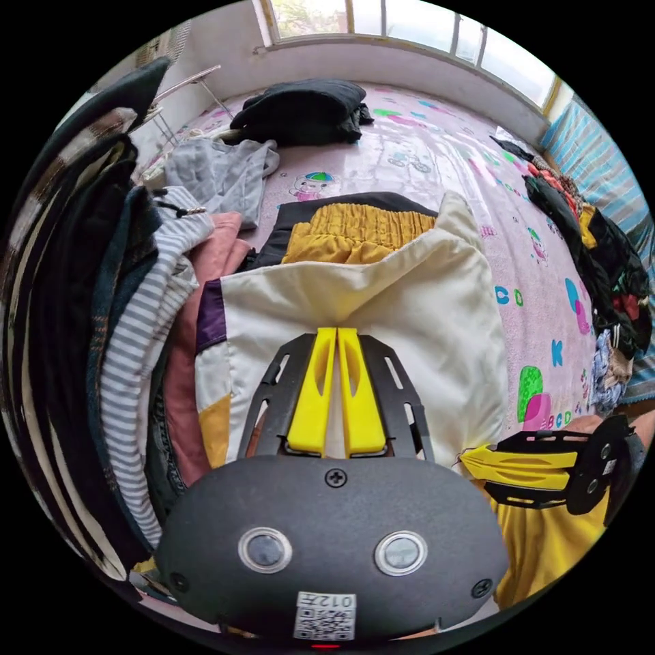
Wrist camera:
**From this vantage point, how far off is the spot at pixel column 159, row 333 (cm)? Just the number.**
17.4

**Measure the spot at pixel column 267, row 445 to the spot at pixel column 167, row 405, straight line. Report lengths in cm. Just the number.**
27.3

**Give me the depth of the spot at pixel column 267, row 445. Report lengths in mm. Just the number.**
60

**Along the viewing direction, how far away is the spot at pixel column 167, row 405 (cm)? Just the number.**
21.1

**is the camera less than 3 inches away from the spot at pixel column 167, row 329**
Nope

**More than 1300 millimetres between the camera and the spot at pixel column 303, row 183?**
Nope

